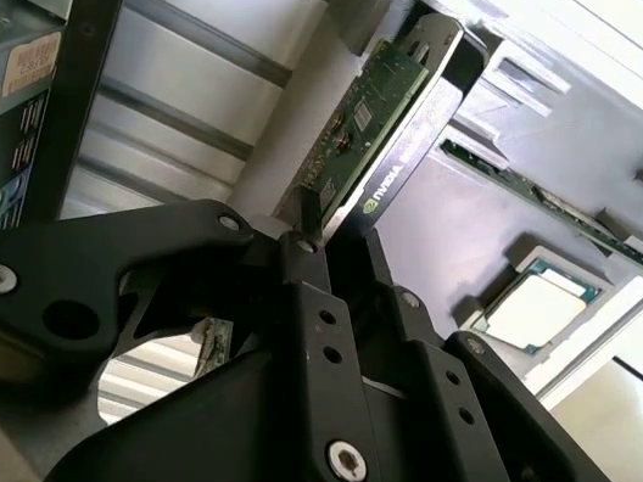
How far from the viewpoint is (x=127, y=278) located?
8.3 centimetres

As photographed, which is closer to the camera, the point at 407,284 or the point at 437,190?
the point at 437,190

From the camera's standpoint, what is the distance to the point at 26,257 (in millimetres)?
69

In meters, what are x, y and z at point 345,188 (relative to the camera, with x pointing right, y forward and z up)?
(0.006, 0.130, 0.014)

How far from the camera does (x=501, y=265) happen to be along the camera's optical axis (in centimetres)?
25.9

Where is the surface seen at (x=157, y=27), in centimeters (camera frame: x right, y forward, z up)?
(-6.7, 19.6, 8.8)

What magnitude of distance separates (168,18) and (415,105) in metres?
0.13

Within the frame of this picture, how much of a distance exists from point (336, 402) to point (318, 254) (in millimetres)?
49

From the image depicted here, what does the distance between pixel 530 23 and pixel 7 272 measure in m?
0.21

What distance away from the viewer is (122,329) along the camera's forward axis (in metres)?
0.09

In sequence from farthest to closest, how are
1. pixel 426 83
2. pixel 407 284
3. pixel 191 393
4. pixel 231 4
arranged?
1. pixel 407 284
2. pixel 231 4
3. pixel 426 83
4. pixel 191 393

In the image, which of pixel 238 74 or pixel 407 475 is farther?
pixel 238 74

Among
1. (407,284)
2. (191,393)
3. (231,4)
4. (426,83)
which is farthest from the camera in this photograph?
(407,284)

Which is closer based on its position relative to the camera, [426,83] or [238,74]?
[426,83]

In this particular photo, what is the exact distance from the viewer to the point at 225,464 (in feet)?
0.20

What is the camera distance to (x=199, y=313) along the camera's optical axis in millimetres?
106

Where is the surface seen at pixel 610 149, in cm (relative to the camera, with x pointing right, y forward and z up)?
(13.5, 22.7, 4.3)

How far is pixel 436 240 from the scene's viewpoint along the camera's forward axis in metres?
0.25

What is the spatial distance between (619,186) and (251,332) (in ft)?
0.70

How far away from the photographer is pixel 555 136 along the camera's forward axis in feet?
0.73

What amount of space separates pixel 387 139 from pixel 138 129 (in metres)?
0.14

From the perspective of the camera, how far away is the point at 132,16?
0.635ft
